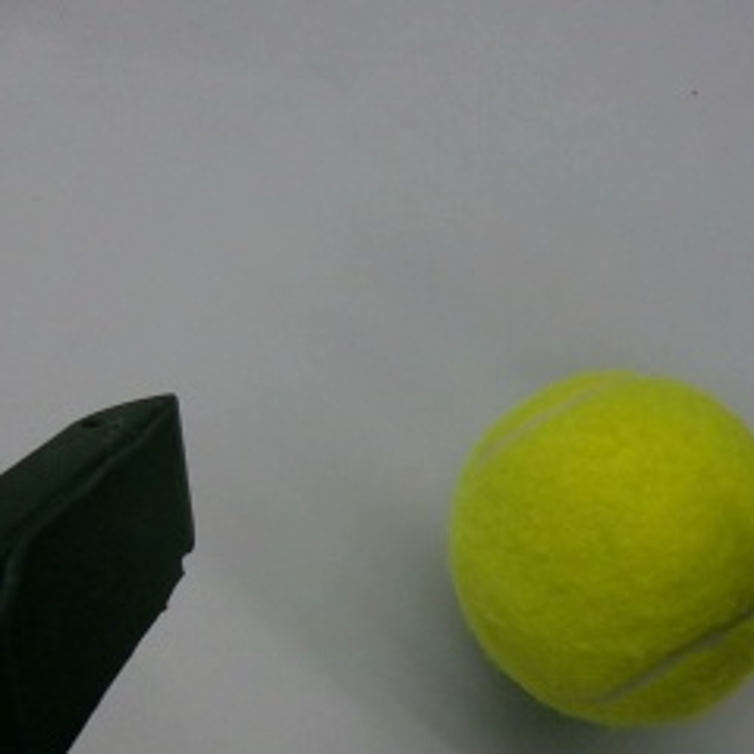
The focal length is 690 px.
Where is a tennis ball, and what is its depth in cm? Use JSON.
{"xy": [626, 529], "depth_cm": 11.1}
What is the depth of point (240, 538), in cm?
17.3
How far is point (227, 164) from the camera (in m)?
0.233
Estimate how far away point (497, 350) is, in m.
0.199
